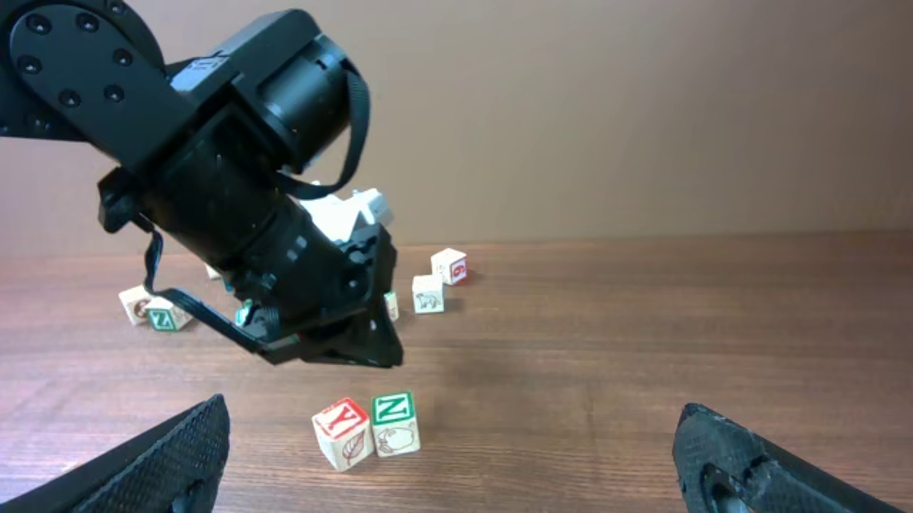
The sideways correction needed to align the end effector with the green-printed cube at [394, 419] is 4 centimeters left.
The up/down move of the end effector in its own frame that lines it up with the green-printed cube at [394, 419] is 16 centimeters down.
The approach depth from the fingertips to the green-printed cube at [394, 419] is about 17 centimeters.
